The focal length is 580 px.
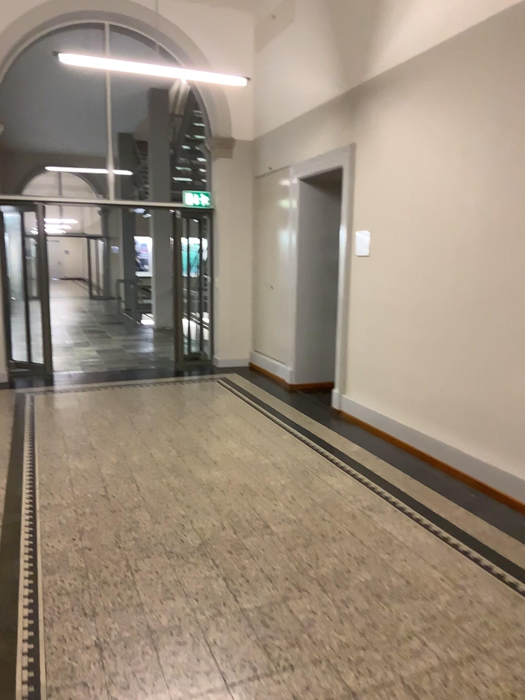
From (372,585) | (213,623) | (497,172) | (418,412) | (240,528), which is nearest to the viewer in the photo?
(213,623)

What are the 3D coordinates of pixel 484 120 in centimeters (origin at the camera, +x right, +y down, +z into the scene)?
(143, -143, 374)

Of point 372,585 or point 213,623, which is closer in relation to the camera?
point 213,623

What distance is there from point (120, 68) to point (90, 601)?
12.3 ft

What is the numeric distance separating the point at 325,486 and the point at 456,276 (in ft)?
5.61

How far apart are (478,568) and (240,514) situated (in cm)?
134

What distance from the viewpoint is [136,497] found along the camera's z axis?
3674 mm

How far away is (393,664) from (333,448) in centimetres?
250

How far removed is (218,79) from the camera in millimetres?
4852

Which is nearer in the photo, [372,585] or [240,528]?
[372,585]

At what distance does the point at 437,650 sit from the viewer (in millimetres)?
2271

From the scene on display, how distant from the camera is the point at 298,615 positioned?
2.49 m

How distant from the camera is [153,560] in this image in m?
2.92

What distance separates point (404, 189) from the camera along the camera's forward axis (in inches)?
180

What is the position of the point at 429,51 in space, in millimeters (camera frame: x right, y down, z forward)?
(1223, -2114, 4234)

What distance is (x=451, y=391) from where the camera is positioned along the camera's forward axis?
415 centimetres

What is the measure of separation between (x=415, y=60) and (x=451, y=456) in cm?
296

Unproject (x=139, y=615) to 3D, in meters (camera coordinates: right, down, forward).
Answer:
(-0.52, 1.16, 2.47)

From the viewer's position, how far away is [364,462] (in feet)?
14.3

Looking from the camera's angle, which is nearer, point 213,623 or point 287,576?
point 213,623

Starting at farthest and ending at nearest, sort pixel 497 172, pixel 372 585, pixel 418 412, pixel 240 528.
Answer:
pixel 418 412 → pixel 497 172 → pixel 240 528 → pixel 372 585

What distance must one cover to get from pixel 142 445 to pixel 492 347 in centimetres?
272

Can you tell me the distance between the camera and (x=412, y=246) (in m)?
4.50
